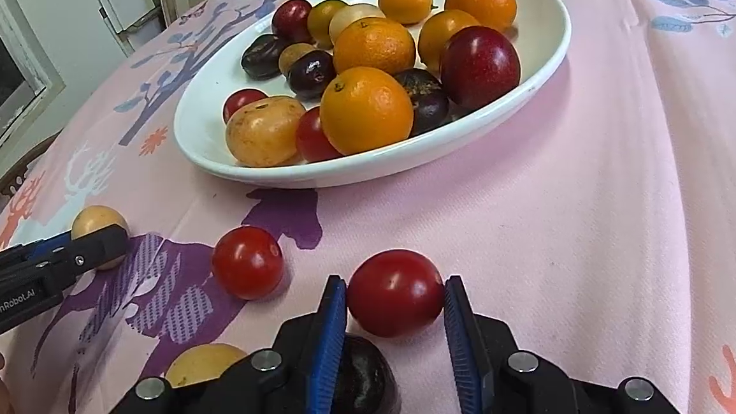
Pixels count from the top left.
**Question:** Point to a yellow fruit.
**Answer:** (203,364)

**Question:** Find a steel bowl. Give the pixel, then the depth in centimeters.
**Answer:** No steel bowl visible

**Question:** How wide does the red tomato-like fruit at (396,294) measure?
**Answer:** Approx. 3.0cm

